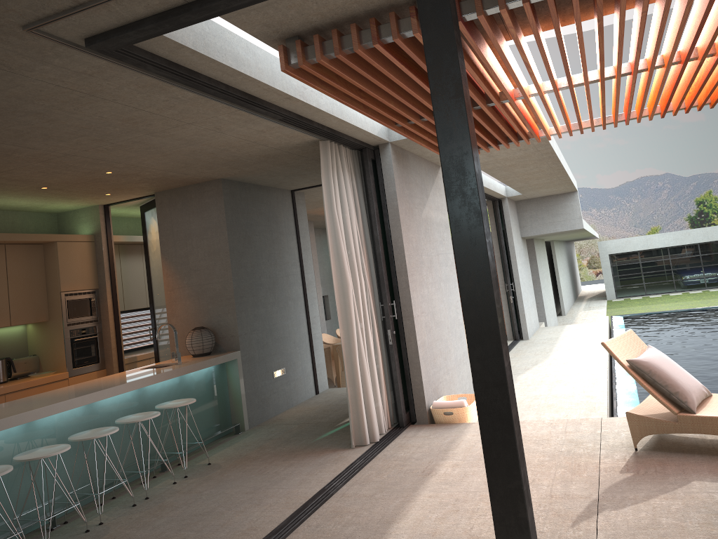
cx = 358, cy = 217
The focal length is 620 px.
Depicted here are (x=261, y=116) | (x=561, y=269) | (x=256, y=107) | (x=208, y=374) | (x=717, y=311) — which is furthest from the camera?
(x=561, y=269)

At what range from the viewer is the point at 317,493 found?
4656mm

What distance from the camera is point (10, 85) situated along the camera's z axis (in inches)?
145

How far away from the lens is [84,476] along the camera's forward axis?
5.16 meters

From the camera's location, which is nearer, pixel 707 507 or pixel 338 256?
pixel 707 507

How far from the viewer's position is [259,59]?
4.21 metres

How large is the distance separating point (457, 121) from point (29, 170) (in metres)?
4.94

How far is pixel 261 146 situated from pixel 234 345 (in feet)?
8.39

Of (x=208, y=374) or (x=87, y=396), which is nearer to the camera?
(x=87, y=396)

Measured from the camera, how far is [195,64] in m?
3.74

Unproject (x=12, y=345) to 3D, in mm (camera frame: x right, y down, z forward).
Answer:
(-4186, 1546, 7481)

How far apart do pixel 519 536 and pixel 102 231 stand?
7.21 m

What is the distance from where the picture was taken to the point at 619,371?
9.24 metres

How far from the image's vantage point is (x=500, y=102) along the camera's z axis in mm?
4977

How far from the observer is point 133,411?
5775mm

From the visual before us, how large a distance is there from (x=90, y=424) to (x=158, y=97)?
2.94 metres

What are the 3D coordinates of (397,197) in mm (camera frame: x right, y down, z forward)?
(407, -211, 6593)

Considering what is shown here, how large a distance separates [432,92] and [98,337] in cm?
698

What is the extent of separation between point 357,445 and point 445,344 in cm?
204

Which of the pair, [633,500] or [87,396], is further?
[87,396]

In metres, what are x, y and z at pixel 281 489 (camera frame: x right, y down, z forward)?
(-0.61, 2.13, 4.85)

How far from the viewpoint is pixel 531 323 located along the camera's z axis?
1473 centimetres

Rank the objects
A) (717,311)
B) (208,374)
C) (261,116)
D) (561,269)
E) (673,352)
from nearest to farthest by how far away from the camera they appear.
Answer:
(261,116) < (208,374) < (673,352) < (717,311) < (561,269)
